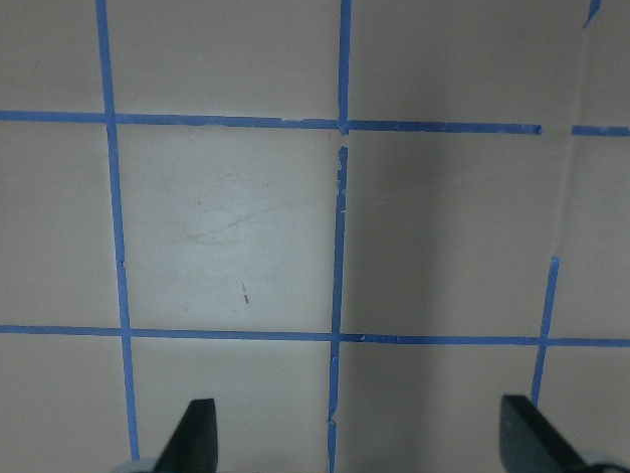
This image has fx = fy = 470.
<question>how far the spot at <214, 280> from the spot at <473, 416>
a. 8.1 inches
b. 13.8 inches</question>
<answer>b.</answer>
<question>i need the depth for the spot at <547, 243>
a. 58.9 inches
b. 34.4 inches
c. 20.1 inches
d. 11.7 inches</question>
<answer>c.</answer>
<question>Any idea how far the spot at <354, 210> is from the spot at <189, 153>?
a. 12.8 inches
b. 7.3 inches
c. 4.1 inches</question>
<answer>b.</answer>
<question>What's the distance between the spot at <25, 28> and the spot at <547, 243>?
a. 9.1 inches
b. 14.5 inches
c. 23.0 inches
d. 5.7 inches</question>
<answer>c.</answer>
<question>How much distance separates the camera from the spot at <25, 28>?
a. 18.3 inches
b. 31.7 inches</question>
<answer>a.</answer>
<question>Tell me the distance from the camera to the spot at <257, 228>.
a. 187.3 inches
b. 89.0 inches
c. 42.3 inches
d. 20.1 inches</question>
<answer>d.</answer>
<question>What distance separates the spot at <189, 153> from the camera?
a. 19.4 inches
b. 69.6 inches
c. 29.7 inches
d. 45.4 inches</question>
<answer>a.</answer>
